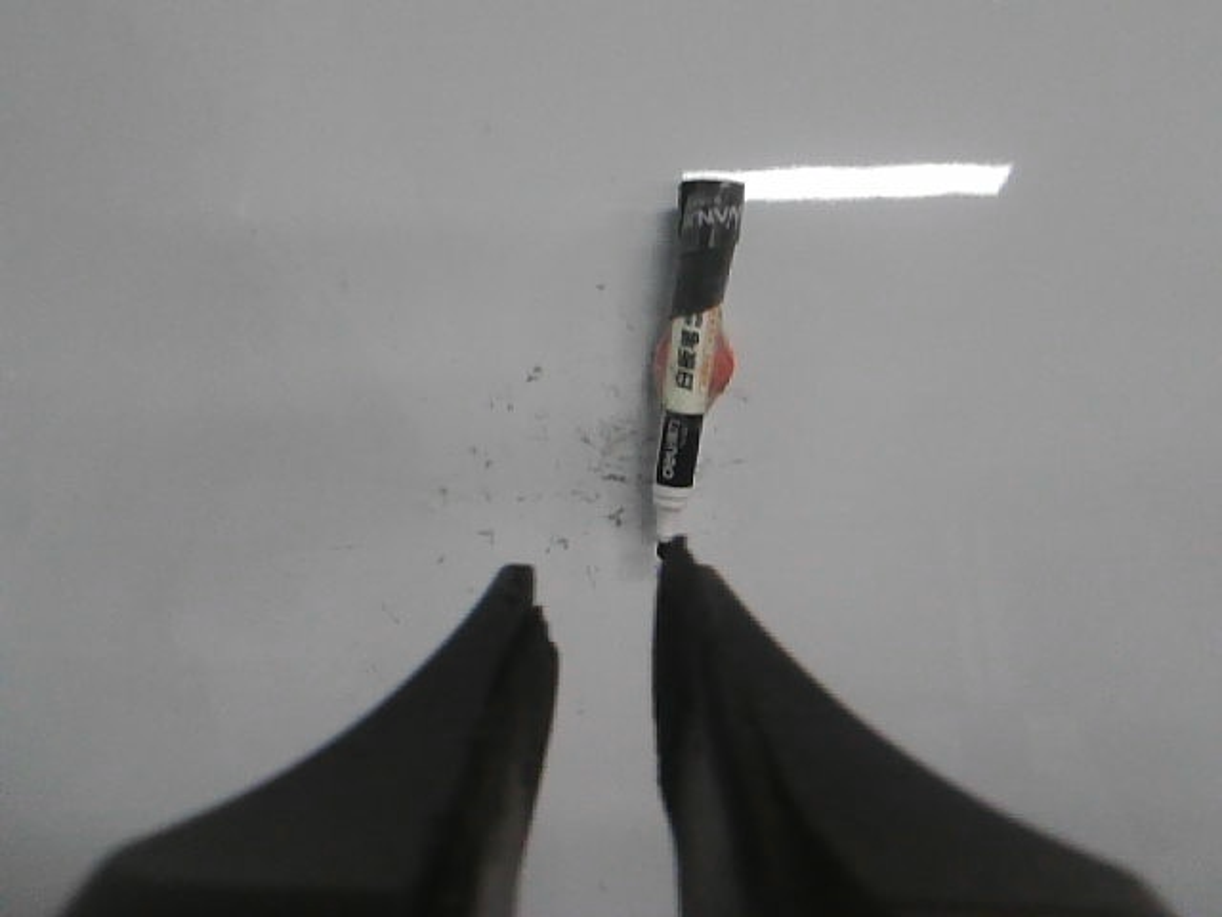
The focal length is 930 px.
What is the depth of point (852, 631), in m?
0.37
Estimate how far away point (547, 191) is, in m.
0.34
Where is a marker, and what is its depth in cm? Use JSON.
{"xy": [711, 201], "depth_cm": 30.8}
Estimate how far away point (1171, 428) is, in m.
0.35
